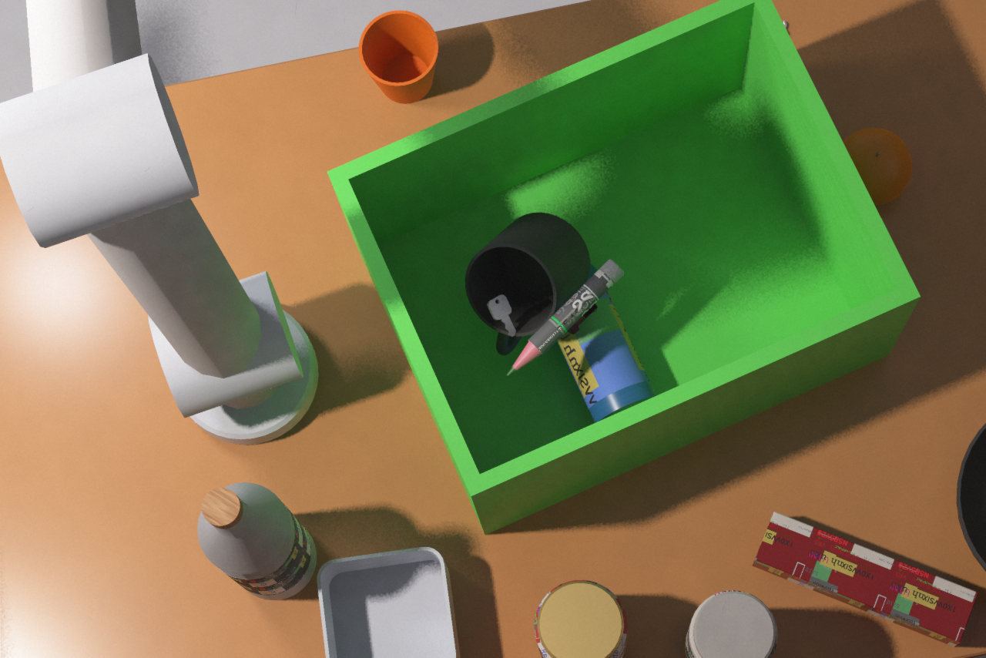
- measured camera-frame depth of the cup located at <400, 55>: 2.2 meters.
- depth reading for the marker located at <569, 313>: 2.0 meters.
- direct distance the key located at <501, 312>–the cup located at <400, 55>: 0.3 meters.
